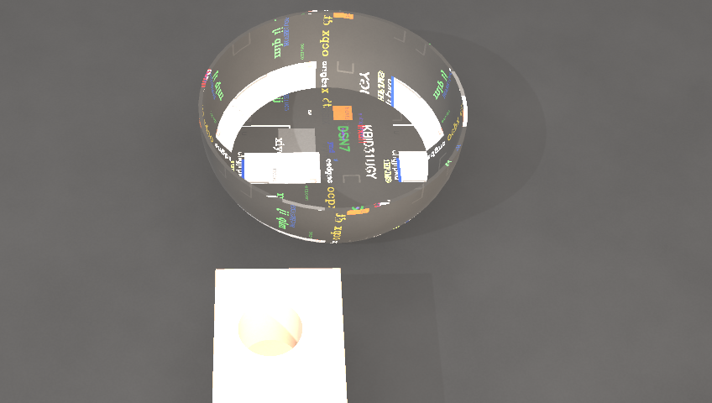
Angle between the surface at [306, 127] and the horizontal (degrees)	0
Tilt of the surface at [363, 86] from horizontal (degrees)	54
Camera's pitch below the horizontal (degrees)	52
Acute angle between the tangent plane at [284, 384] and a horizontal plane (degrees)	0
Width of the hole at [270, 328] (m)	0.024
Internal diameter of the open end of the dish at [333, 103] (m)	0.111
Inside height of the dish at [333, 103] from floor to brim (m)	0.037
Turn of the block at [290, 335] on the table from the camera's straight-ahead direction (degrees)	7
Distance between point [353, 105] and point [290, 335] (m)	0.139
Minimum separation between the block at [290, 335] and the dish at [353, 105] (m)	0.026
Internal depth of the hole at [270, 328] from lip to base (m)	0.028
